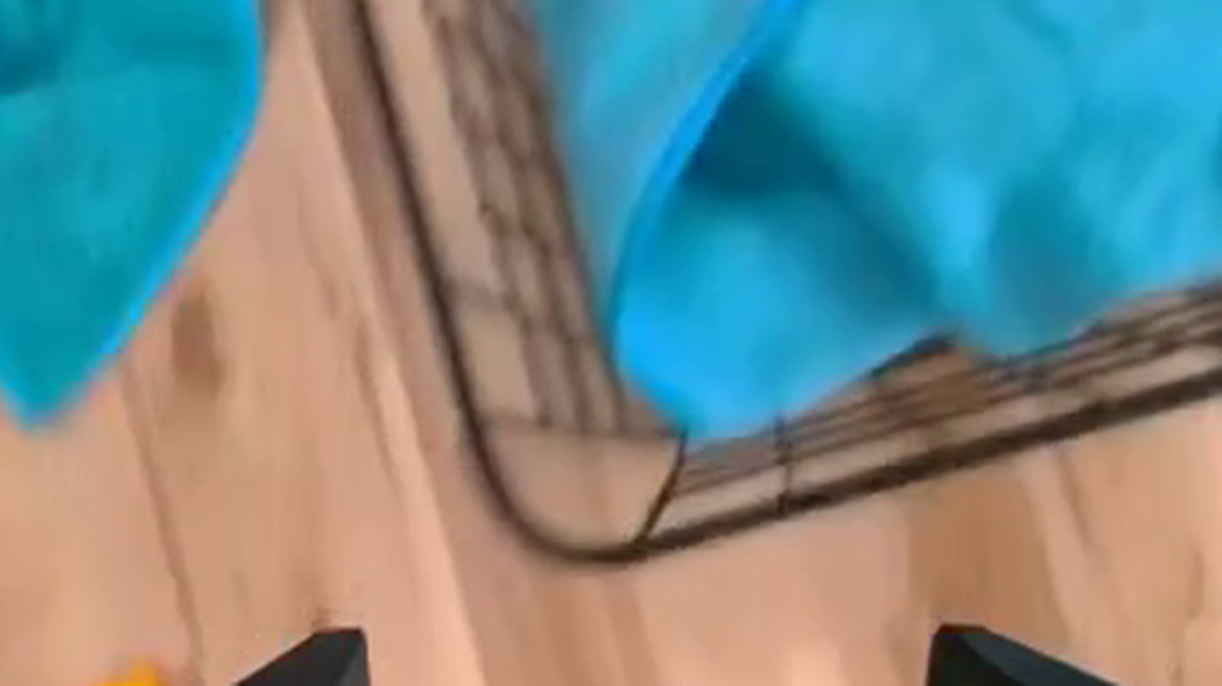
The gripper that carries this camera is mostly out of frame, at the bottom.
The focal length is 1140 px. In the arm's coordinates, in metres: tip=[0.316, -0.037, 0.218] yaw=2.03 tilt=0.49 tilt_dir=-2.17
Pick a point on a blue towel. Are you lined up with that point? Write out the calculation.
Blue towel: at (1062, 92)
Going straight down, the gripper lands at: (795, 596)
Gap right in the image: about 0.067 m
Gap up in the image: about 0.123 m
Image right, in the arm's axes = (cos(yaw), sin(yaw)) = (cos(2.03), sin(2.03)) = (-0.443, 0.896)
Image up, in the arm's axes = (-sin(yaw), cos(yaw)) = (-0.896, -0.443)
Move = gap right * image right + gap up * image up = 0.067 * (-0.443, 0.896) + 0.123 * (-0.896, -0.443) = (-0.140, 0.006) m
Target = tip + move = (0.316, -0.037) + (-0.140, 0.006) = (0.176, -0.031) m
Length of the move = sqrt((-0.140)^2 + 0.006^2) = 0.140 m
Lined up (within 0.02 m)? 0.140 >= 0.02, so no
